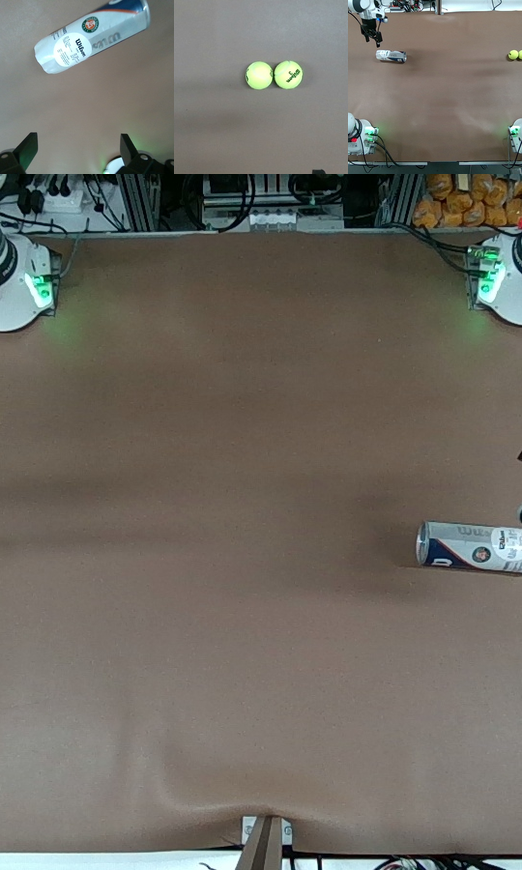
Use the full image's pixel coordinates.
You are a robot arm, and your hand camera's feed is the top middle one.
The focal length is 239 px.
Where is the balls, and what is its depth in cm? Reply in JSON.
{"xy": [259, 75], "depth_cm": 55.7}
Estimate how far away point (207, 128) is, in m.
0.648
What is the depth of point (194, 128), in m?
0.650
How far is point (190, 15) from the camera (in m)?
0.597
